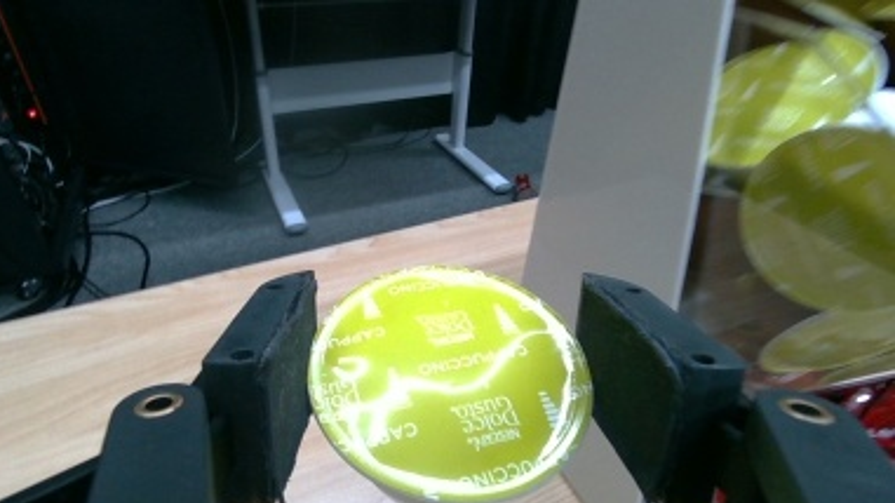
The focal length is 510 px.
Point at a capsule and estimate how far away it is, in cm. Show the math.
Location: (447, 386)
Endpoints: (308, 386), (590, 386)
Apparent span = 590 − 308 = 282 px
Actual span ≈ 4.7 cm
Depth = focal length × actual span ÷ apparent span = 510 × 4.7 ÷ 282 = 8.5 cm
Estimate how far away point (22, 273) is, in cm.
127.9
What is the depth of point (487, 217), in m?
0.517
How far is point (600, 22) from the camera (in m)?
0.192
